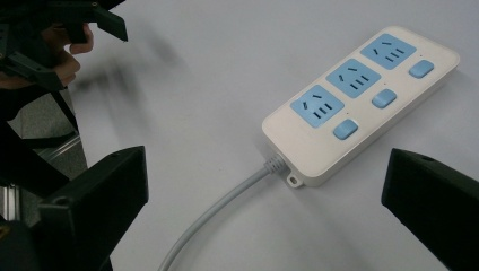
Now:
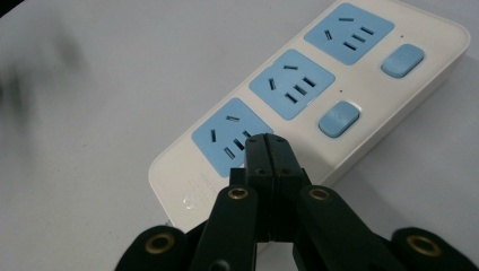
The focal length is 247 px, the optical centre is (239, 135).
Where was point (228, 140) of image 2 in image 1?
[315, 108]
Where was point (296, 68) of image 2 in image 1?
[356, 69]
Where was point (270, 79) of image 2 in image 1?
[339, 75]
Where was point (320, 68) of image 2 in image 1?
[371, 70]
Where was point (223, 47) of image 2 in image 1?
[293, 55]
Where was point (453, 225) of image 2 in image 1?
[447, 161]
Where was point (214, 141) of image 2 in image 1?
[306, 109]
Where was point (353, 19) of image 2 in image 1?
[391, 43]
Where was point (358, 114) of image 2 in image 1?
[395, 96]
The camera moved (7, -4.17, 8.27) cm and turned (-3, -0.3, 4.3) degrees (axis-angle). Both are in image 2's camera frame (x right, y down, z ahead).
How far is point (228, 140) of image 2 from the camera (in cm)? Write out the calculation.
Same point in image 1: (315, 108)
Lens distortion: small
With the camera's turn undone = (315, 108) rotated by (3, 0.3, -4.3) degrees = (314, 89)
Parallax in x = 314 - 228 = 86 px
Pixels from centre = 314 - 239 = 75 px
Depth = (focal length * move right - pixels from centre * move ahead) / parallax = (247 * 7 - 75 * 8.27) / 86 = (1729 - 620.25) / 86 = 1108.75 / 86 = 12.9 cm
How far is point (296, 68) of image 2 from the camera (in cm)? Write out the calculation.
Same point in image 1: (356, 69)
Lens distortion: small
With the camera's turn undone = (356, 69) rotated by (3, 0.3, -4.3) degrees = (354, 46)
Parallax in x = 354 - 296 = 58 px
Pixels from centre = 354 - 239 = 115 px
Depth = (focal length * move right - pixels from centre * move ahead) / parallax = (247 * 7 - 115 * 8.27) / 58 = (1729 - 951.05) / 58 = 777.95 / 58 = 13.4 cm
